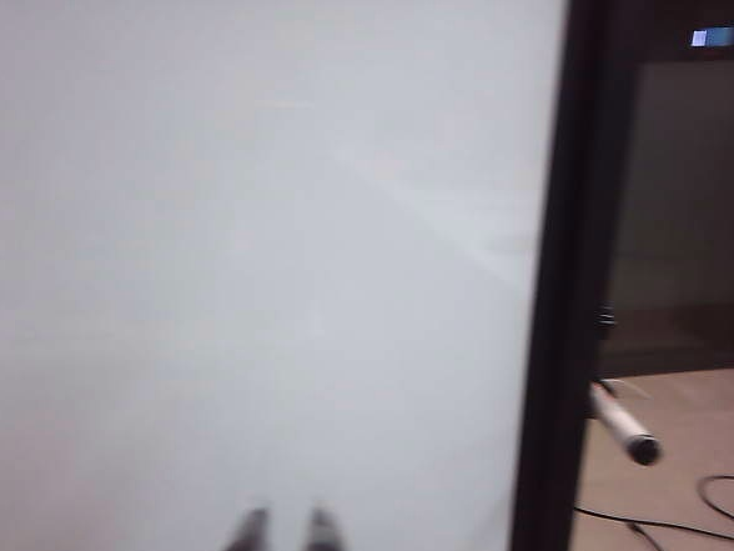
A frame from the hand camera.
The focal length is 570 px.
- How far ahead, along the approach direction, is the pen from the gripper fingers, in millimeters? No need to be exact.
- 175 mm
- Tell me the sideways offset of the pen relative to the end effector. In millimeters, please. No need to be exact.
- Right by 162 mm
